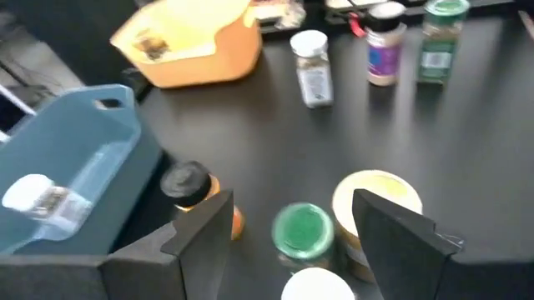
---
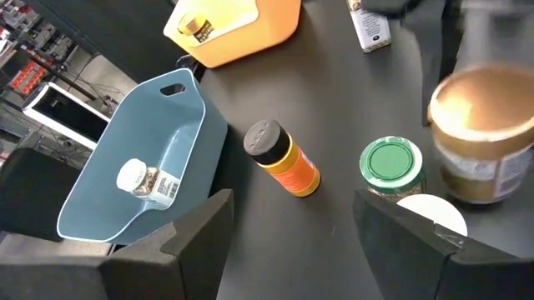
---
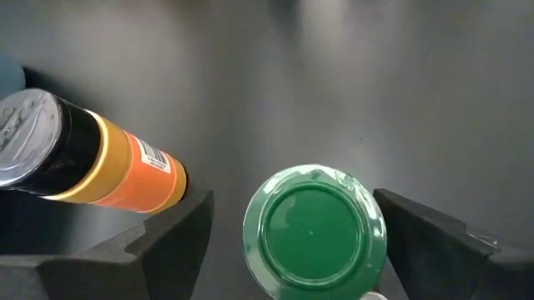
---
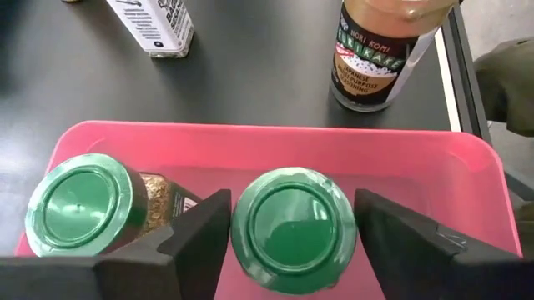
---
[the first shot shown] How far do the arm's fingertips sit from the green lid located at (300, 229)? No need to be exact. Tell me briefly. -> About 10 cm from the green lid located at (300, 229).
